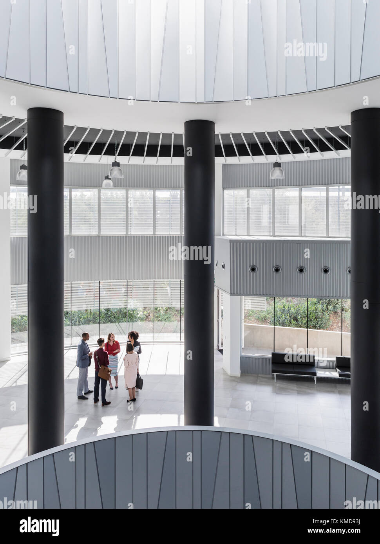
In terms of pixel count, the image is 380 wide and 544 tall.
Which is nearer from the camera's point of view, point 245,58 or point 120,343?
point 245,58

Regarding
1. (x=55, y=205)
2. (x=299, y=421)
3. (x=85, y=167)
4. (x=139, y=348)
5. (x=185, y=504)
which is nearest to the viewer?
(x=185, y=504)

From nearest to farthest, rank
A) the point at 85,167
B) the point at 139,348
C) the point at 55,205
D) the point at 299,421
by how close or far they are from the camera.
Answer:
the point at 55,205
the point at 299,421
the point at 139,348
the point at 85,167

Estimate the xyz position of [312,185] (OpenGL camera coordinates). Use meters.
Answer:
(4.50, 3.18, -14.90)

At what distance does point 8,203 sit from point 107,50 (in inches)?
404

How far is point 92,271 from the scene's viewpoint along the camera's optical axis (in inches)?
639

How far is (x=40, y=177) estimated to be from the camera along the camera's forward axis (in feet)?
23.8

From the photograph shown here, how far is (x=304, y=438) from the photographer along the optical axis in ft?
32.0

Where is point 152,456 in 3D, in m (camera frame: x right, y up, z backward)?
(-0.54, -2.66, -5.85)

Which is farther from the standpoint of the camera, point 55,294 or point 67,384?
point 67,384

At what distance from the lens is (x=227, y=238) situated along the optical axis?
44.4ft

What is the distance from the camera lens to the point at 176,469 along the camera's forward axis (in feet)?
19.5

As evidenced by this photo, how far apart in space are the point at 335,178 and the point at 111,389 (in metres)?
10.7

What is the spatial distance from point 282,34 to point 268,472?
256 inches

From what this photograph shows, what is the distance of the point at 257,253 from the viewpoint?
12484 millimetres

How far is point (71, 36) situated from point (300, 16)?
3.50m

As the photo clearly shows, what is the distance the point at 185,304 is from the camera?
8234 millimetres

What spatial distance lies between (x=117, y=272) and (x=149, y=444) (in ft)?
36.7

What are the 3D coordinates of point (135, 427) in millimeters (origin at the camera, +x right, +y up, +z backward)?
(-1333, -3825, -9953)

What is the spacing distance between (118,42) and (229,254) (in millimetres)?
7362

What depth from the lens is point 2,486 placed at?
15.4ft

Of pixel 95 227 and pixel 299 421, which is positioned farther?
pixel 95 227

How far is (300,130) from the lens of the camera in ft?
35.7
